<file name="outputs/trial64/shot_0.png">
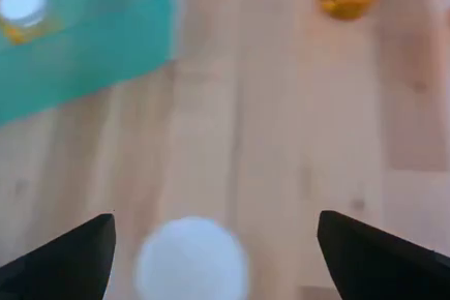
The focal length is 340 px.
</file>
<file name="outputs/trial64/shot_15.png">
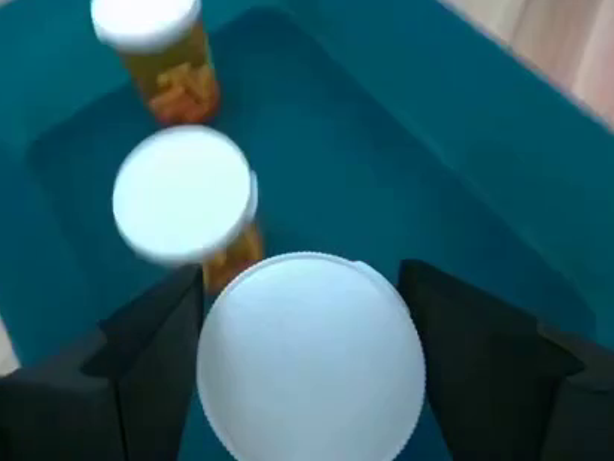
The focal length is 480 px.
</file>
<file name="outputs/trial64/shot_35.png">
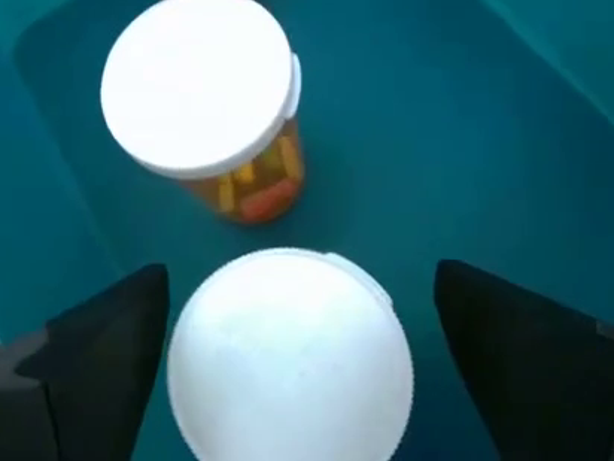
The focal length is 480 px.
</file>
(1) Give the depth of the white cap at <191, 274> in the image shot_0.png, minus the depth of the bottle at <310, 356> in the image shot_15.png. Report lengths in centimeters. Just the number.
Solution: 4.6
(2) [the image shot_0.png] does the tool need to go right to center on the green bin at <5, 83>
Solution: no
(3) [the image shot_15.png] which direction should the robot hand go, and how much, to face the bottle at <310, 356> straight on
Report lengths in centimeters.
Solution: right by 0.0, then down by 0.2
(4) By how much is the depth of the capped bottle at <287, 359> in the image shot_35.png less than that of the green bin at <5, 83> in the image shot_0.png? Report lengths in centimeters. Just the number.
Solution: 11.5
